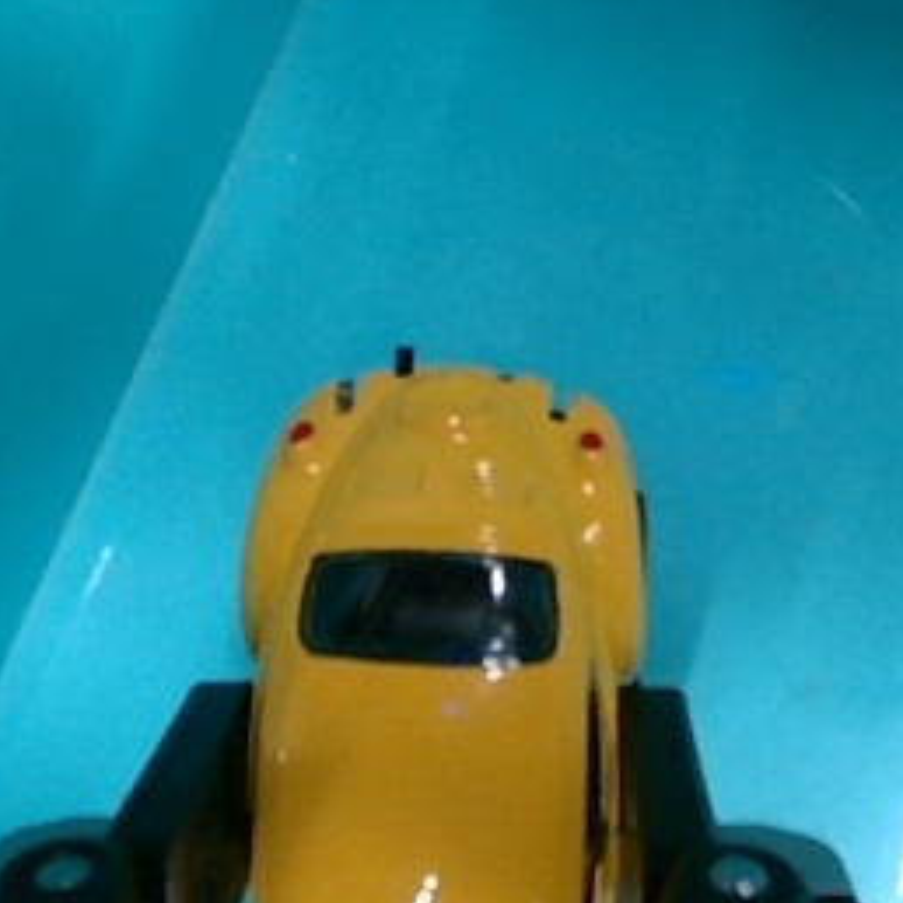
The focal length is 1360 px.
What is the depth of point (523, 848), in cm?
13.1
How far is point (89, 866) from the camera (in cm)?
11.6
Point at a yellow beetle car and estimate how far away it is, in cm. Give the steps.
Location: (442, 547)
Edges: (252, 727), (616, 730)
Apparent span = √((616 − 252)² + (730 − 727)²) = 364 px
Physical span ≈ 3.7 cm
Distance from the camera = focal length × physical span / apparent span = 1360 × 3.7 / 364 = 13.8 cm
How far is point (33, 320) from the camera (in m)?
0.166
